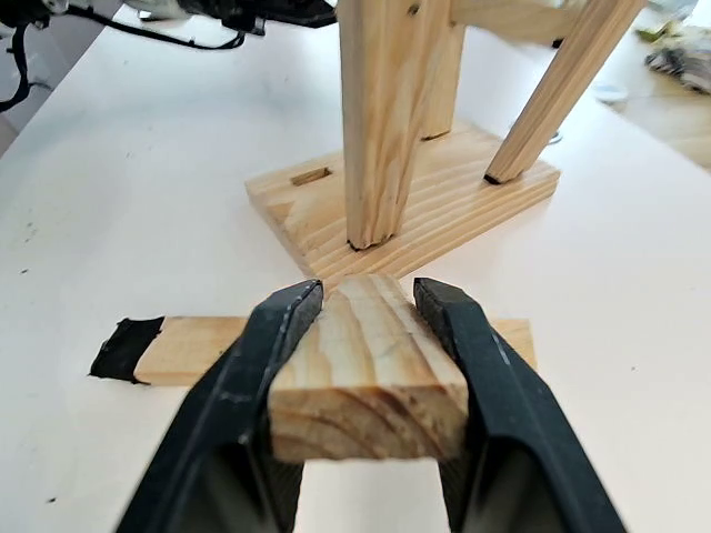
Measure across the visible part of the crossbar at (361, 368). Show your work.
True span: about 3.3 cm
Edge pixels: (281, 369), (457, 367)
Span in the image = sqrt((457 - 281)^2 + (369 - 367)^2) = 176 px
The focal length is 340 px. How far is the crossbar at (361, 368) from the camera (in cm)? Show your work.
Distance from the camera = focal length * true span / span in the image = 340 * 3.3 / 176 = 6.4 cm
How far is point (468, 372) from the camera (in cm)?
6.1
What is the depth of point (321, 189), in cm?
26.2
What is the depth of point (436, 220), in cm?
24.0
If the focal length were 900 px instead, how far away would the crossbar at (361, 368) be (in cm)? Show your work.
Distance from the camera = focal length * true span / span in the image = 900 * 3.3 / 176 = 16.9 cm
